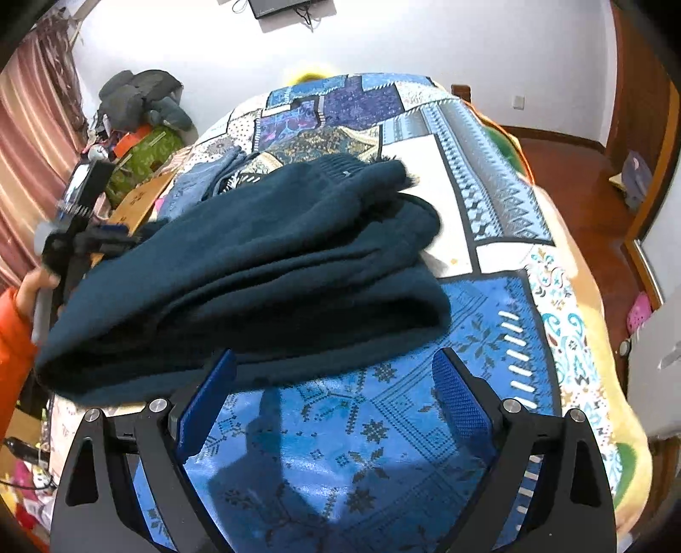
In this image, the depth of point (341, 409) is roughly 5.1 in.
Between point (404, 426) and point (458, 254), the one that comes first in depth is point (404, 426).
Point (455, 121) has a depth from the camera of 13.9 in.
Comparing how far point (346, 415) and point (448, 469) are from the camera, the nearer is point (448, 469).
